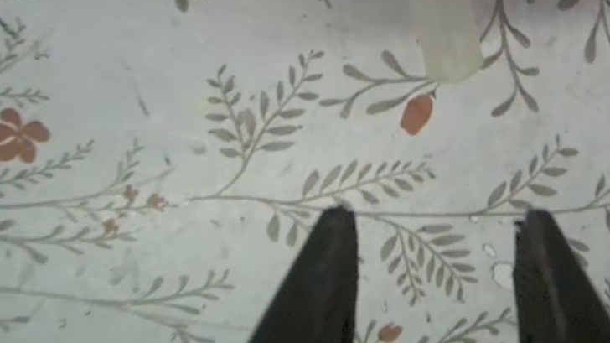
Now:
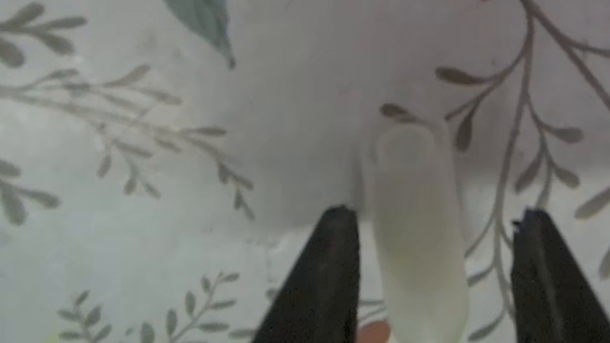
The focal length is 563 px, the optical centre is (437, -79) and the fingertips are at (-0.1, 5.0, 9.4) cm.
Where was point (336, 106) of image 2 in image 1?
out of view
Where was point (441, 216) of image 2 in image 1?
[459, 4]
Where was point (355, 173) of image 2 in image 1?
out of view
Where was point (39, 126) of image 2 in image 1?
out of view
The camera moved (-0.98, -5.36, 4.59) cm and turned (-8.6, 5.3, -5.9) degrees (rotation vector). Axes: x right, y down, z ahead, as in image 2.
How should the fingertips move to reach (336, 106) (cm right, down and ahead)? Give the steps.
Same point in image 1: out of view, so can't triangulate
Estimated depth ≈ 9.6 cm
Right of the camera ≈ -1.7 cm
Down from the camera ≈ 3.0 cm
From the fingertips = (right, down, depth) - fingertips = (-1.7, 3.0, 9.6) - (-0.1, 5.0, 9.4) = (-1.6, -2.0, 0.2) cm
Between the fingers? maybe
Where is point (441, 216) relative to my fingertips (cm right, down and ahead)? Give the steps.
Same point in image 1: (459, 4)
Lens distortion: small
Corrected for the turn = (459, 4) rotated by (8.6, -5.3, 5.9) degrees = (403, -82)
Disparity in y = -82 - 216 = -298 px
Pixels from centre = -82 - (-79) = -3 px
Depth = (focal length * move down - pixels from centre * move ahead) / disparity = (563 * (-5.36) - (-3) * 4.59) / (-298) = (-3017.68 - (-13.77)) / (-298) = -3003.91 / (-298) = 10.1 cm
Right of the camera ≈ 0.1 cm
Down from the camera ≈ 5.0 cm
From the fingertips = (right, down, depth) - fingertips = (0.1, 5.0, 10.1) - (-0.1, 5.0, 9.4) = (0.2, 0.0, 0.7) cm
Between the fingers? maybe
